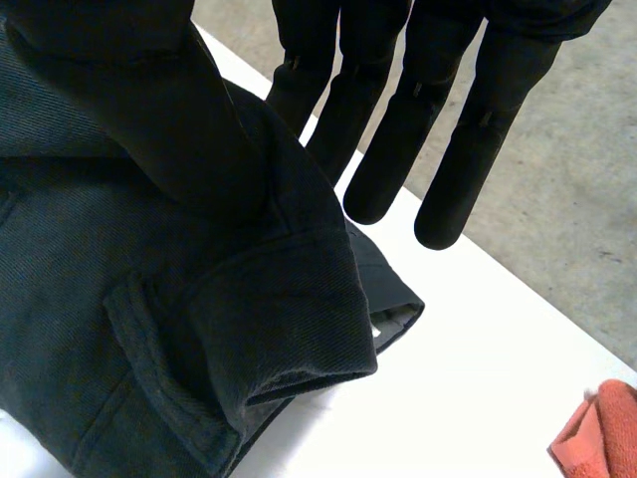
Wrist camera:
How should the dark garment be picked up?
Pinch a fabric edge gently
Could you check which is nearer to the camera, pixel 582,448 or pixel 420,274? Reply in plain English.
That's pixel 582,448.
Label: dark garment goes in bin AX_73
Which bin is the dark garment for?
The dark garment goes in bin AX_73.
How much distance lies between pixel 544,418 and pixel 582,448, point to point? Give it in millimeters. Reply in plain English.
Estimated: 48 millimetres.
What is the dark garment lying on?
A white flat surface
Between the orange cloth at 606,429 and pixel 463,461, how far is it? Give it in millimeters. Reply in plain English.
Around 161 millimetres, point to point.
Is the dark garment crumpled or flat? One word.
Crumpled
